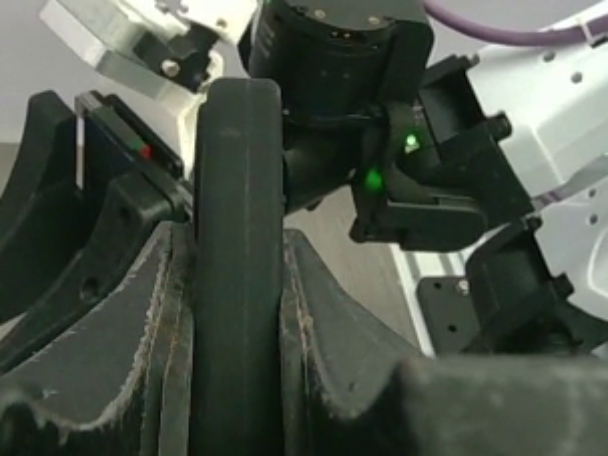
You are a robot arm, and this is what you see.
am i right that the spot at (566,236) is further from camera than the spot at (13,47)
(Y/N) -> N
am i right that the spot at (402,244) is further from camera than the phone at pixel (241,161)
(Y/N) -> Y
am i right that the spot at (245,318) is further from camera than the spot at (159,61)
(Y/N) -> N
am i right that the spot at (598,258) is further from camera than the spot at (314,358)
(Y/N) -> Y
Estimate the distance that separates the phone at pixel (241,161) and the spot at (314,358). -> distance from the phone at pixel (241,161) to the spot at (314,358) is roughly 45 mm
